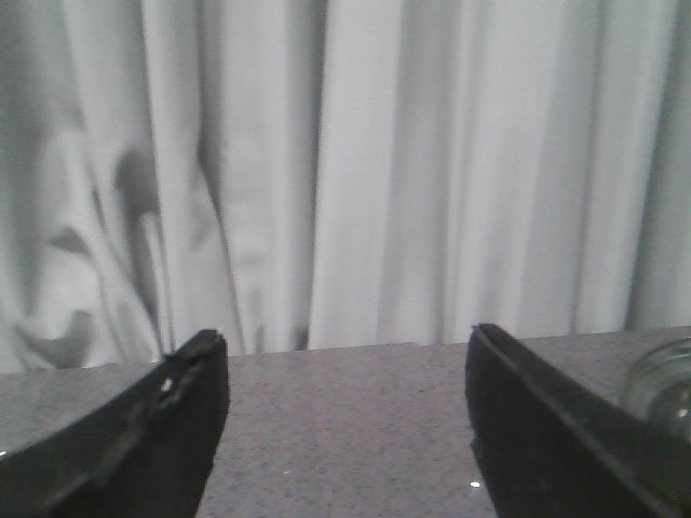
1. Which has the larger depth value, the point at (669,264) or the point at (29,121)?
the point at (669,264)
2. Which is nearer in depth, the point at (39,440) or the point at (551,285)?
the point at (39,440)
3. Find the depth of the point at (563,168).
about 60.5 cm
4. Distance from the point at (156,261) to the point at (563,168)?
about 47.4 cm
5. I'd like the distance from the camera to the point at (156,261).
about 61.0 cm
